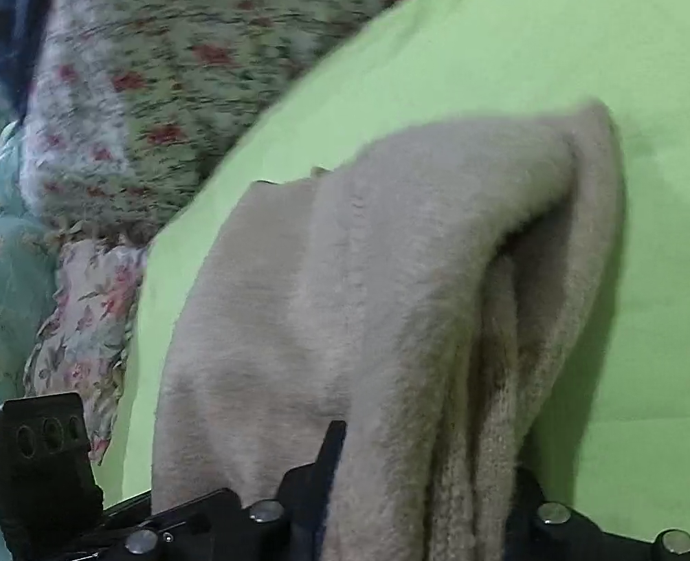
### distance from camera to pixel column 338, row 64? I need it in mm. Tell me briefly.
I'd say 352 millimeters.

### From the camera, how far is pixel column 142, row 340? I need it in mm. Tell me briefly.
It's about 602 millimeters away.

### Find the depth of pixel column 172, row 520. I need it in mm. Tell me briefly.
That's 144 millimeters.

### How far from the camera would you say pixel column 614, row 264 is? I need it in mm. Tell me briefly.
112 millimeters.

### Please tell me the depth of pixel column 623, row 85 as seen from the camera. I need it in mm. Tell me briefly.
Estimated at 127 millimeters.

